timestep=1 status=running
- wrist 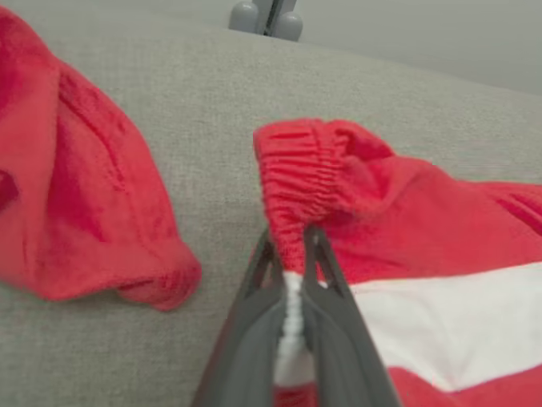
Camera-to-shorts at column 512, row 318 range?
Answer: The shorts at column 512, row 318 sit about 13.9 cm away.
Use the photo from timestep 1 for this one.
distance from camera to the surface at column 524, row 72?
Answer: Roughly 71.7 cm.
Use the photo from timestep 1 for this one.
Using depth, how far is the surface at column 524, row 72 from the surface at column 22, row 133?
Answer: Roughly 84.6 cm.
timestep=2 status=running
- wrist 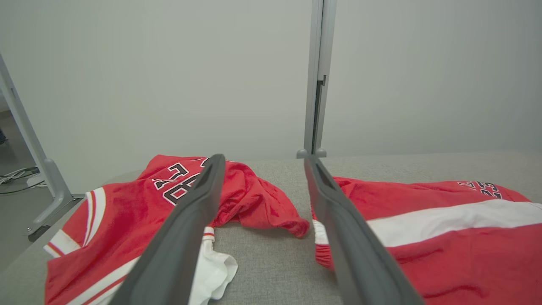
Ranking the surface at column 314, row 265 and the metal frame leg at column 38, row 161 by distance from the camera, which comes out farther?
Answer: The metal frame leg at column 38, row 161.
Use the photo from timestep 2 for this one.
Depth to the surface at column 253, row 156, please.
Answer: 77.4 cm, roughly.
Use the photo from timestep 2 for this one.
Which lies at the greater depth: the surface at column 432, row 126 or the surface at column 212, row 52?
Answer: Probably the surface at column 432, row 126.
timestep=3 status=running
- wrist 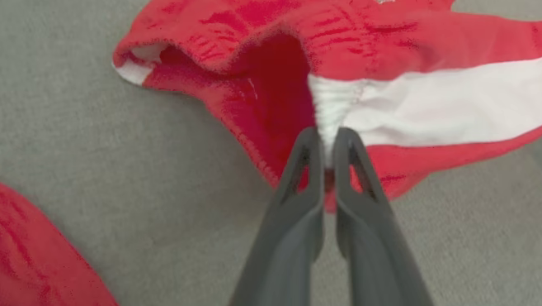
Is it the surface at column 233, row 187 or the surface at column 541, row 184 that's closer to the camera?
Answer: The surface at column 233, row 187, by the look of it.
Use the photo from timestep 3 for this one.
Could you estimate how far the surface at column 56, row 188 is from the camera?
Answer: Somewhere near 21.5 cm.
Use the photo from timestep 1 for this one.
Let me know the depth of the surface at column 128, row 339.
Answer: I'd say 14.6 cm.
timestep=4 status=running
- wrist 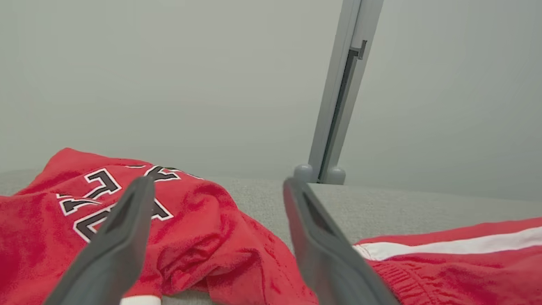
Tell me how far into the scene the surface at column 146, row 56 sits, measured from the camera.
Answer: I'd say 63.1 cm.
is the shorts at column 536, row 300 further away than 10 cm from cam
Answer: yes
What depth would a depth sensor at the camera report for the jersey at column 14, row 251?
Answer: The camera is 20.6 cm from the jersey at column 14, row 251.
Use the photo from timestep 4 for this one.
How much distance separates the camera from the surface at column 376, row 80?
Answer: Estimated at 69.0 cm.
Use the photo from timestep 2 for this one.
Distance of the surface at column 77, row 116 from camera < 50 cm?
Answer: no
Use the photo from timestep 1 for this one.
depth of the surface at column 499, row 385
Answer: It's about 12.7 cm away.
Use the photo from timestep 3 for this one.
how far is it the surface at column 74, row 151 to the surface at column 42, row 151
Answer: I get 1.4 cm.
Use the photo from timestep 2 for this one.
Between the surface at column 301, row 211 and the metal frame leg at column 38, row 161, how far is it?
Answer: Close to 103.5 cm.
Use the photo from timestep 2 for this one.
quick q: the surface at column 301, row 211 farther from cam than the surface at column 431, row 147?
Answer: no
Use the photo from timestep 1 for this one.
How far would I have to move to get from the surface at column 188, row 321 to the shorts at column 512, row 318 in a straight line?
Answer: 12.4 cm
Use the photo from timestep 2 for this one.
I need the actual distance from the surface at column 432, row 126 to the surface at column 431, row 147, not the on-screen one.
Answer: approx 8.9 cm
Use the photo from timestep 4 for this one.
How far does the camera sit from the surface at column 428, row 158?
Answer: About 77.0 cm.
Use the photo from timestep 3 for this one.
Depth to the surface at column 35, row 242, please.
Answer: Roughly 19.2 cm.
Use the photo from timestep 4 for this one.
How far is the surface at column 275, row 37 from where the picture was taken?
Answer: I'd estimate 63.9 cm.
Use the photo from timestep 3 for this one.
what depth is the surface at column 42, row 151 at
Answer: Maybe 22.0 cm.
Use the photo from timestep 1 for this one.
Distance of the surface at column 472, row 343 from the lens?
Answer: It's 12.9 cm away.
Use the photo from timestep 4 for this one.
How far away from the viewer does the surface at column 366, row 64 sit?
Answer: It's 67.5 cm away.
